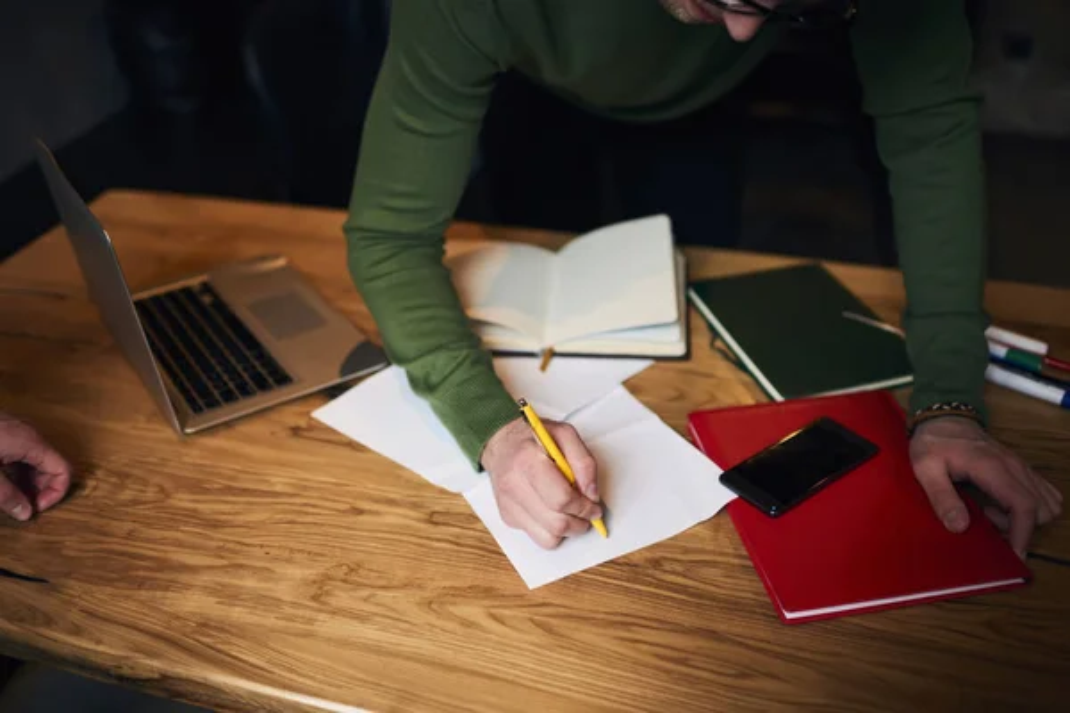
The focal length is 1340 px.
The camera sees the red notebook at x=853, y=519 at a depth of 1.1 m.
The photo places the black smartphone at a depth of 1.1 m.
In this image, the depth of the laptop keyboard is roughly 1.3 m.
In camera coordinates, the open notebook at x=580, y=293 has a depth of 1.3 m.
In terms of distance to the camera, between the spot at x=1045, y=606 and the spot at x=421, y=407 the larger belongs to the spot at x=421, y=407.
